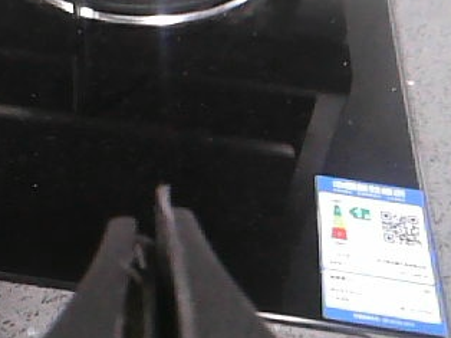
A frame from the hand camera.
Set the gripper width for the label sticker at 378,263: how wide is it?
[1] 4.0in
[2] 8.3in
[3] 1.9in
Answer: 3
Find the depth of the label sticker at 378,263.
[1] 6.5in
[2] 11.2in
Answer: 2
